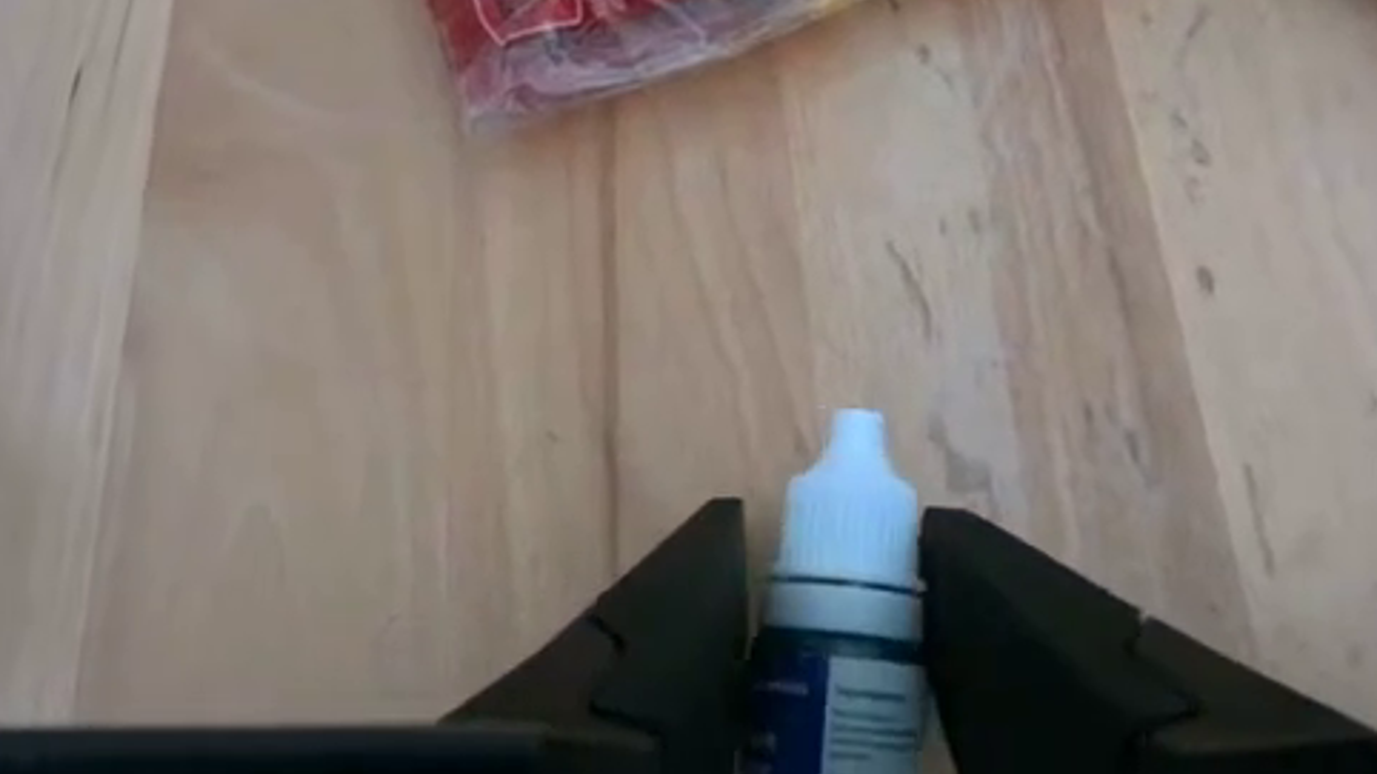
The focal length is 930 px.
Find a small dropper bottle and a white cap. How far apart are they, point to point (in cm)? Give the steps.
Small dropper bottle: at (832, 664), depth ≈ 8.6 cm
White cap: at (852, 501), depth ≈ 9.1 cm
Offset in the image plane ≈ 1.5 cm
Depth offset = 9.1 − 8.6 = 0.5 cm
Straight-line distance = √(offset in the image plane² + depth offset²) = √(1.5² + 0.5²) = 1.6 cm
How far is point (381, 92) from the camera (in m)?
0.11
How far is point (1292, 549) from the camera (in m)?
0.10
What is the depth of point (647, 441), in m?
0.10
